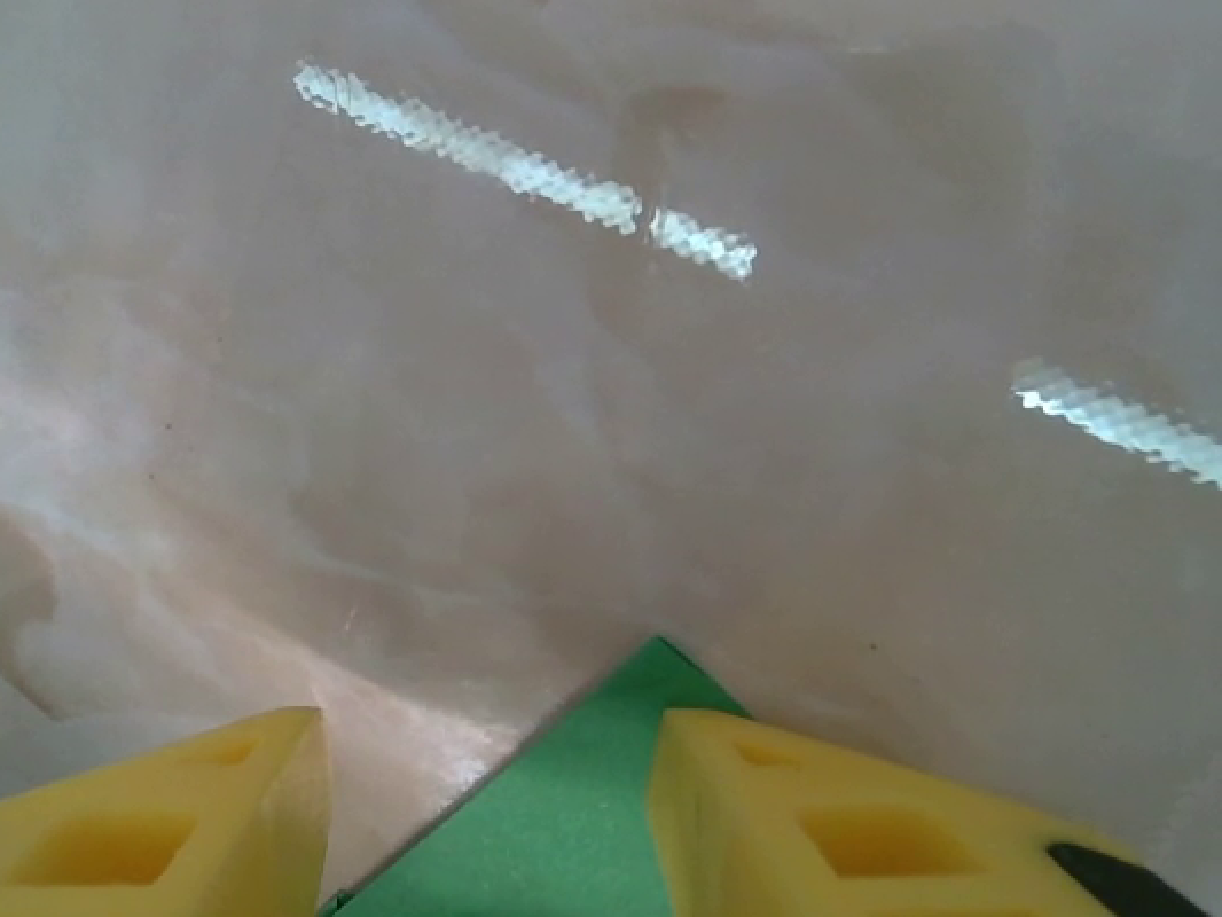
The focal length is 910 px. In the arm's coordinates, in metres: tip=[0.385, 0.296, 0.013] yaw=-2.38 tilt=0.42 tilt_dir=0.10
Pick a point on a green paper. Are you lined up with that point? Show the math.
Green paper: at (542, 863)
Spot straight below the gripper: (511, 730)
Offset right in the image ≈ 0.004 m
Offset up in the image ≈ -0.016 m
Image right, in the arm's axes = (cos(yaw), sin(yaw)) = (cos(-2.38), sin(-2.38)) = (-0.724, -0.690)
Image up, in the arm's axes = (-sin(yaw), cos(yaw)) = (0.690, -0.724)
Move = offset right × image right + offset up × image up = 0.004 × (-0.724, -0.690) + (-0.016) × (0.690, -0.724) = (-0.014, 0.009) m
Target = tip + move = (0.385, 0.296) + (-0.014, 0.009) = (0.371, 0.305) m
Length of the move = √((-0.014)² + 0.009²) = 0.017 m
Lined up (within 0.02 m)? 0.017 < 0.02, so yes
